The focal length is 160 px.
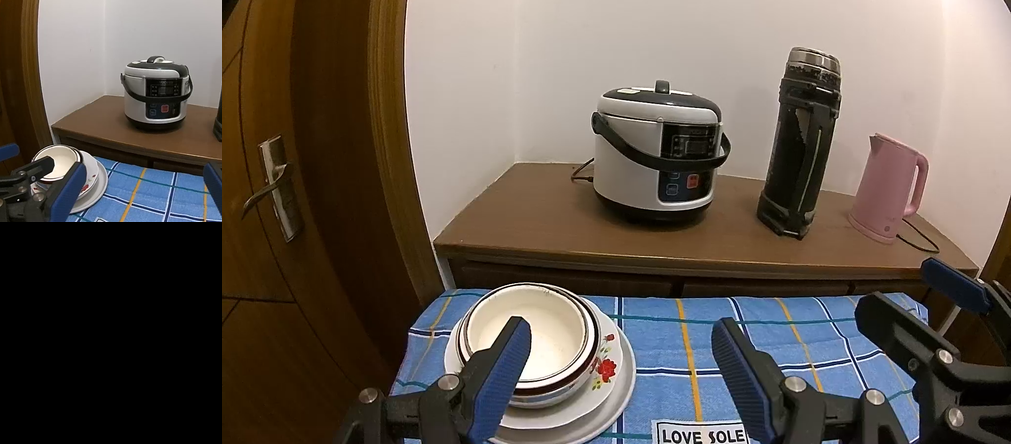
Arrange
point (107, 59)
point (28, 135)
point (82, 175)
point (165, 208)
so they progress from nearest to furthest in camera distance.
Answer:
point (82, 175)
point (165, 208)
point (28, 135)
point (107, 59)

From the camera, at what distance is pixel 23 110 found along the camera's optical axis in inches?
19.56

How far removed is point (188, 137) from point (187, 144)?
4.4 cm

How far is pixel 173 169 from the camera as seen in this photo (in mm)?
391

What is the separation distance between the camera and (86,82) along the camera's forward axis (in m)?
0.73

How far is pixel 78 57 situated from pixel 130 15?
1.072 ft

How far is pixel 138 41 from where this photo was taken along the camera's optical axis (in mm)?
713

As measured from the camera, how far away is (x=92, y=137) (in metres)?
0.49

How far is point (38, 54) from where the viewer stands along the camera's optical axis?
466 millimetres

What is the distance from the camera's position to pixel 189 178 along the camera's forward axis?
1.101ft

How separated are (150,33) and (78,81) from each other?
396 millimetres

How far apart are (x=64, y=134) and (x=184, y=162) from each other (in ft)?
1.32

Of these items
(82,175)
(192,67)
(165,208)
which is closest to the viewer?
(82,175)

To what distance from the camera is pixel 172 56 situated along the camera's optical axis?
661mm

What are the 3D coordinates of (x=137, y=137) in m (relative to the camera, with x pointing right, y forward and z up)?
(0.079, 0.463, -0.078)

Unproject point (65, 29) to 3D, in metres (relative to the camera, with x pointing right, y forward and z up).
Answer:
(-0.188, 0.547, 0.311)

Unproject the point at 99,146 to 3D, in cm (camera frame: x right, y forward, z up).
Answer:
(-3.8, 49.3, -10.9)

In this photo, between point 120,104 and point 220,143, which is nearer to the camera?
point 220,143

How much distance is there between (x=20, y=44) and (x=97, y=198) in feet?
1.54

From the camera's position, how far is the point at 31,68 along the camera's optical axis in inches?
17.94

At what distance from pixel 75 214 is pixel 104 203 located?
0.229 feet

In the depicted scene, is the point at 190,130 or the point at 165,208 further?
the point at 190,130
